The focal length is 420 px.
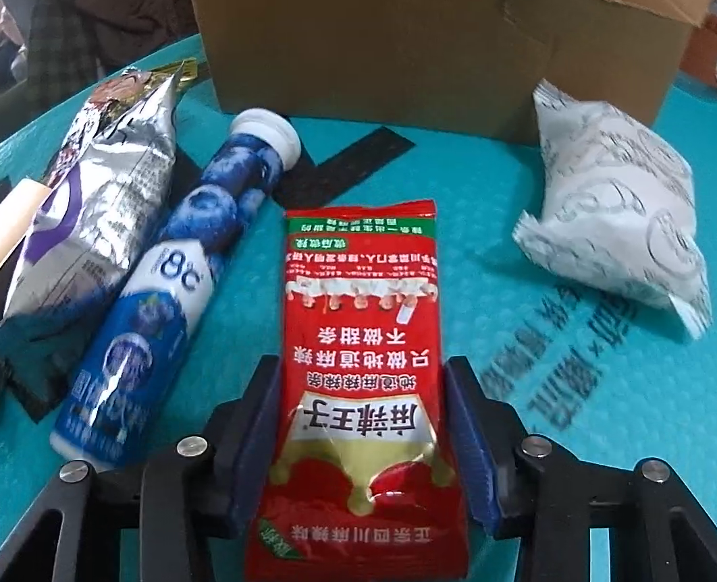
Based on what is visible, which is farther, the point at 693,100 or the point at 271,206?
the point at 693,100

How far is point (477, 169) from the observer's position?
0.178m

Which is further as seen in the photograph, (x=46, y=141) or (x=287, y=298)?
(x=46, y=141)

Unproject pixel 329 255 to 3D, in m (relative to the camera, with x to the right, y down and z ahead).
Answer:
(-0.010, -0.012, 0.141)

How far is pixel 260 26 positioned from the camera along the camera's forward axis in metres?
0.157

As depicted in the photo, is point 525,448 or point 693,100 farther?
point 693,100

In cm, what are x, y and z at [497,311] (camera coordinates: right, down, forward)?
(4.9, 0.8, 14.0)

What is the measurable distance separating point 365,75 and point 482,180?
0.236 feet

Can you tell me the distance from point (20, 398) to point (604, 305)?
0.233 meters

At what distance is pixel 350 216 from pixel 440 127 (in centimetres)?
7.9

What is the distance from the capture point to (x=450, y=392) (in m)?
0.110

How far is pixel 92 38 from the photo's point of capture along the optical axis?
1.652 feet

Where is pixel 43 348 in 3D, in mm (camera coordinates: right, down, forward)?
(-92, 19, 95)

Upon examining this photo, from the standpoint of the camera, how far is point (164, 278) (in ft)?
0.390

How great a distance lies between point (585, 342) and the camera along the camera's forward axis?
0.132 meters

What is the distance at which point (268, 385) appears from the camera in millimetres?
105

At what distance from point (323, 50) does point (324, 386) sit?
14.3cm

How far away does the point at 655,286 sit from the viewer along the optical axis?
4.54 inches

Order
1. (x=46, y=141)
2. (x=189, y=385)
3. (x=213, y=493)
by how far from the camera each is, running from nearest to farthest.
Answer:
(x=213, y=493) → (x=189, y=385) → (x=46, y=141)

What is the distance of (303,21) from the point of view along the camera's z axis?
0.150m

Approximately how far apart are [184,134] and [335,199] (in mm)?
102

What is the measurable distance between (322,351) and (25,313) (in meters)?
0.088

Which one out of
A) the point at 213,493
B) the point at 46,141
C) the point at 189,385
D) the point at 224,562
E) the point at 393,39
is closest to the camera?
the point at 213,493
